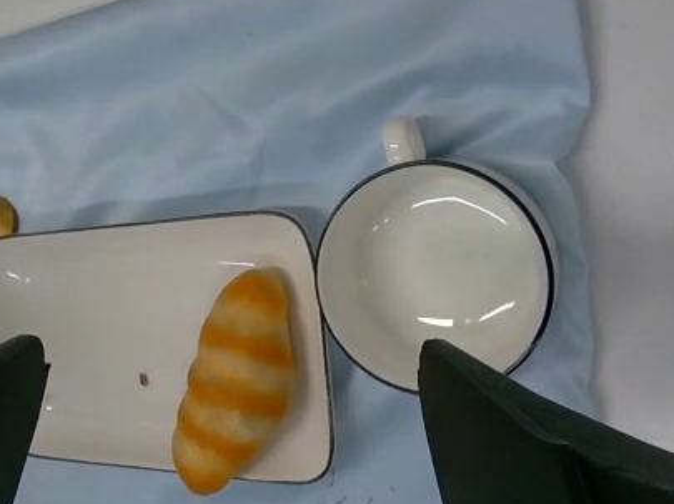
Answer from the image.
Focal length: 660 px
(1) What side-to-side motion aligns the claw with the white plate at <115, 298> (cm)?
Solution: left by 8.3
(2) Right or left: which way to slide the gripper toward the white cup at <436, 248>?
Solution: right
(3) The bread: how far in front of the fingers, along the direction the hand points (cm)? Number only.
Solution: 9.7
